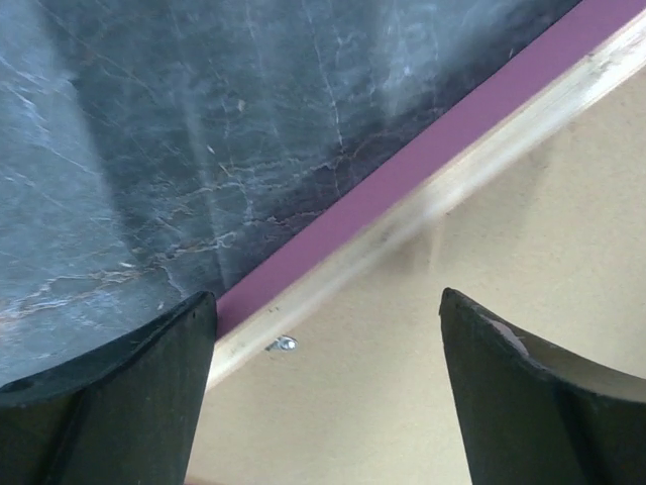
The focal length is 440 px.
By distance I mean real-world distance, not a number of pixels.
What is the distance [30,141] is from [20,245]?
36 mm

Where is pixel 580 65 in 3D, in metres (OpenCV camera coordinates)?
(0.070, -0.048, 0.116)

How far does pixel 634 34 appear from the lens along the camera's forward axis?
0.375 ft

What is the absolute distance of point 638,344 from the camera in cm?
22.5

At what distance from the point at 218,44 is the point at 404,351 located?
5.57 inches

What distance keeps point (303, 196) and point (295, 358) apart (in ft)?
0.242

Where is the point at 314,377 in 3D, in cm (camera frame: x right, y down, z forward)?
(-0.4, 5.9, 19.1)

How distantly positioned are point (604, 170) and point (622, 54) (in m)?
0.044

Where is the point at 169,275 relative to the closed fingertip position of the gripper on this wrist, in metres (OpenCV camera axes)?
(-0.055, -0.008, 0.002)

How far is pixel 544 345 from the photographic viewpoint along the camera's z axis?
94 mm

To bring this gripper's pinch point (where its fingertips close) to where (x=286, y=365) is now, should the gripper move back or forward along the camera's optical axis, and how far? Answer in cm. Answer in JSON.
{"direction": "forward", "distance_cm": 3.3}

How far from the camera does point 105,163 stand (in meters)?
0.123

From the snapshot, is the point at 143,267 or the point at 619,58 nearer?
the point at 619,58

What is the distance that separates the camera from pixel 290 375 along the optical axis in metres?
0.187

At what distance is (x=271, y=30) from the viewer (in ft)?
0.359

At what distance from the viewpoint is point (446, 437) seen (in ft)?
0.809

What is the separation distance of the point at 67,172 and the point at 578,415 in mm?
132

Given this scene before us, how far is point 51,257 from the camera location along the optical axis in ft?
0.454

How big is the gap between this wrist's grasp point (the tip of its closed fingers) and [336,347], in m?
0.040

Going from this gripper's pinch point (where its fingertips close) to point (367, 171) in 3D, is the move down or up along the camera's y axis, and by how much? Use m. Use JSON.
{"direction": "up", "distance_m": 0.042}

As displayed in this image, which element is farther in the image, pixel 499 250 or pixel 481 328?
pixel 499 250

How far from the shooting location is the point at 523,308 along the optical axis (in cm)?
18.8

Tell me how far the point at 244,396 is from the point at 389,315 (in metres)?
0.073

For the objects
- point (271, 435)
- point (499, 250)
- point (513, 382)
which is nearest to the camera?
point (513, 382)

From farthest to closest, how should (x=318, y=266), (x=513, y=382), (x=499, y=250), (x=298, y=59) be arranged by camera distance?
(x=499, y=250) → (x=318, y=266) → (x=298, y=59) → (x=513, y=382)

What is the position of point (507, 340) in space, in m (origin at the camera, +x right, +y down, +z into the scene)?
(0.041, 0.022, 0.096)
